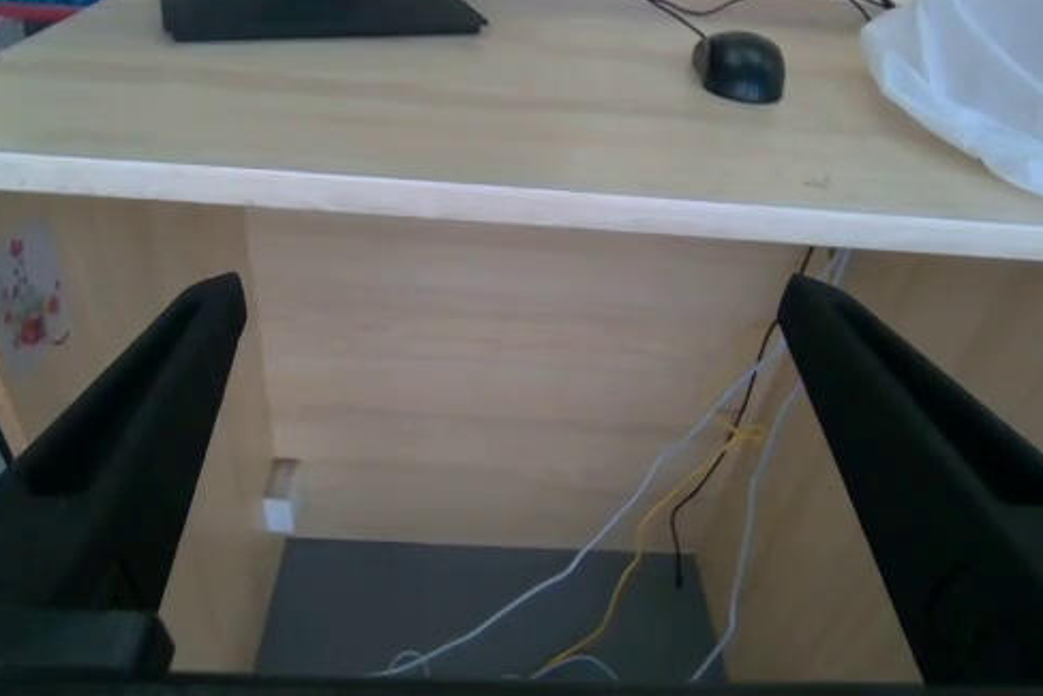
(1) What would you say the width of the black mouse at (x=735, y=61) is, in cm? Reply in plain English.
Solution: To grasp the black mouse at (x=735, y=61), the gripper must open about 5.4 centimeters.
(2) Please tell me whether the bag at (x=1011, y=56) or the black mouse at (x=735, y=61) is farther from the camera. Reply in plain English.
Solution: Measured from the camera, the farther of the bag at (x=1011, y=56) and the black mouse at (x=735, y=61) is the black mouse.
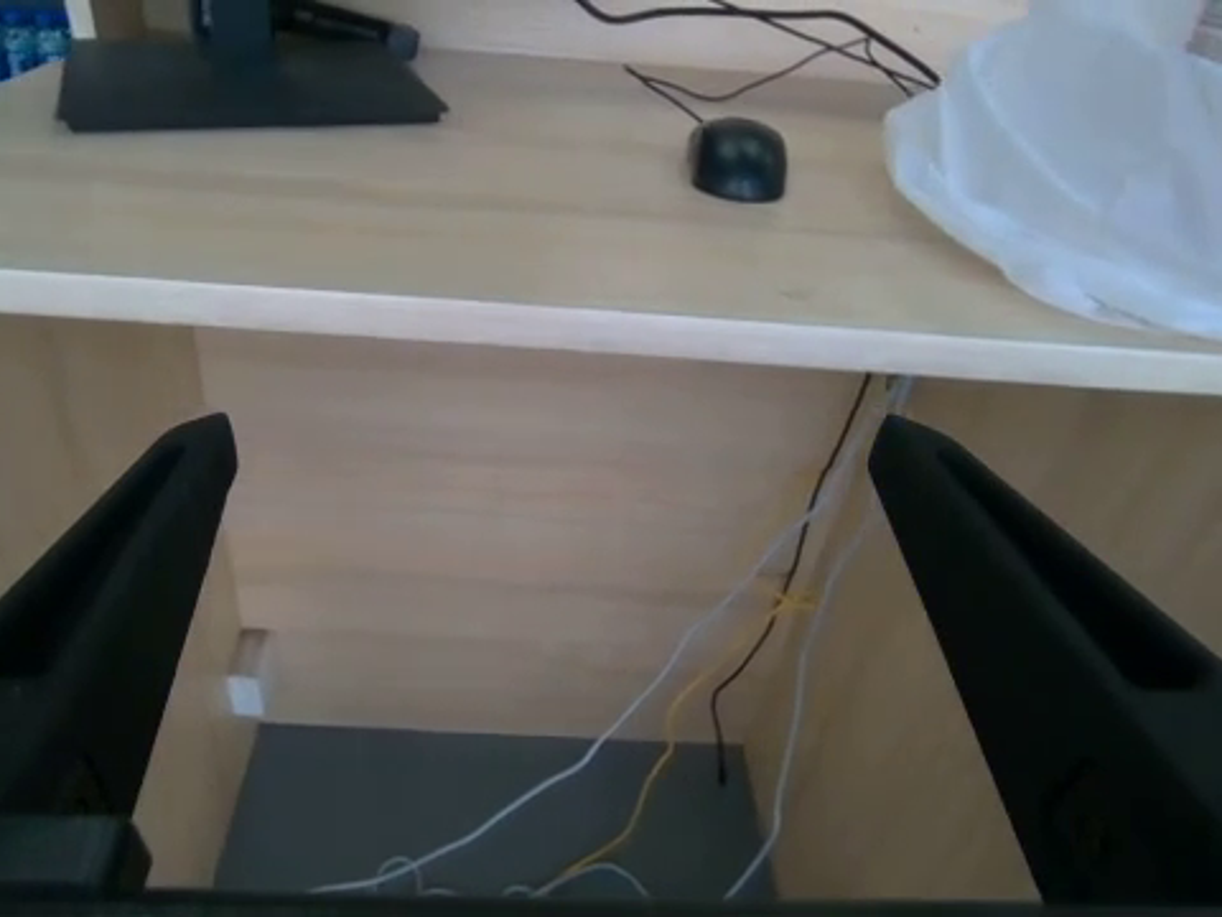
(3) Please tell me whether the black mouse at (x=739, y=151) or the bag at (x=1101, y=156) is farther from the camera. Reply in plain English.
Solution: Measured from the camera, the farther of the black mouse at (x=739, y=151) and the bag at (x=1101, y=156) is the black mouse.
